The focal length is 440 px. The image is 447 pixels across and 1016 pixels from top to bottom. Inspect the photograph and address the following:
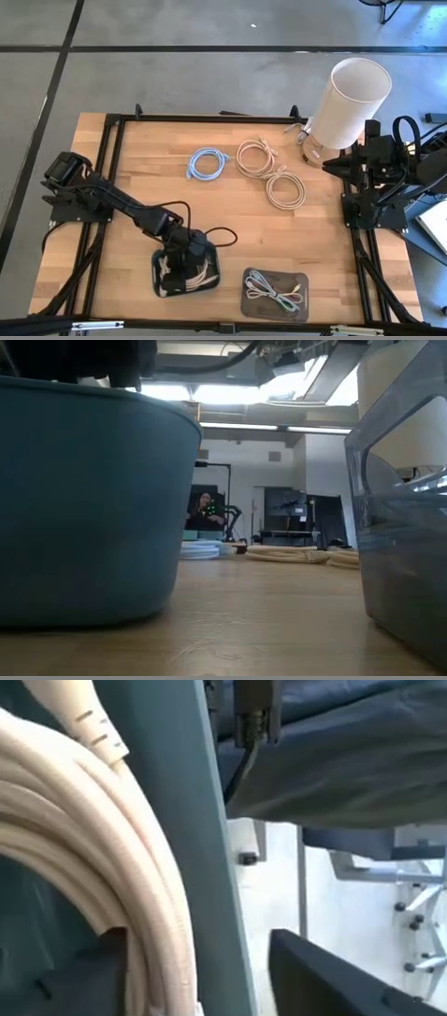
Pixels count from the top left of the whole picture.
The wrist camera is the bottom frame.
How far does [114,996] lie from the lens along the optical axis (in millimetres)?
82

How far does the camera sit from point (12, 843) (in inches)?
4.40

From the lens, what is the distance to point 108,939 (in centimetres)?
9.3

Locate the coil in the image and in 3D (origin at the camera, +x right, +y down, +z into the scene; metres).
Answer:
[159, 989], at (-0.016, 0.035, 0.107)

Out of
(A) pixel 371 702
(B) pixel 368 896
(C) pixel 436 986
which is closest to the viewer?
(A) pixel 371 702

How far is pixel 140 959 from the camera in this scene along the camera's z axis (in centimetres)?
10.9

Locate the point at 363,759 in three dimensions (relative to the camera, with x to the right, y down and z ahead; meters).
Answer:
(0.183, -0.117, 0.629)

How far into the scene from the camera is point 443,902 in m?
3.515

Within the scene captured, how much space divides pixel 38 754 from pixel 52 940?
0.088 m

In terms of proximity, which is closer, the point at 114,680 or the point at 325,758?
the point at 114,680

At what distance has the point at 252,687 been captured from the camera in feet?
0.689

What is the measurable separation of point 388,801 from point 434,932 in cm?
324.1

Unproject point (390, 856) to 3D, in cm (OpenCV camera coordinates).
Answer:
(44.8, 2.5, 128.3)

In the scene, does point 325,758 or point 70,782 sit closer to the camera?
point 70,782

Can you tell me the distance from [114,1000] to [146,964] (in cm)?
2.6

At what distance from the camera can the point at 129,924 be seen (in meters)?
0.116

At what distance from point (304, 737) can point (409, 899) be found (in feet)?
9.550

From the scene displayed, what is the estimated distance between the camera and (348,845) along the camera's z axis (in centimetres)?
119.5
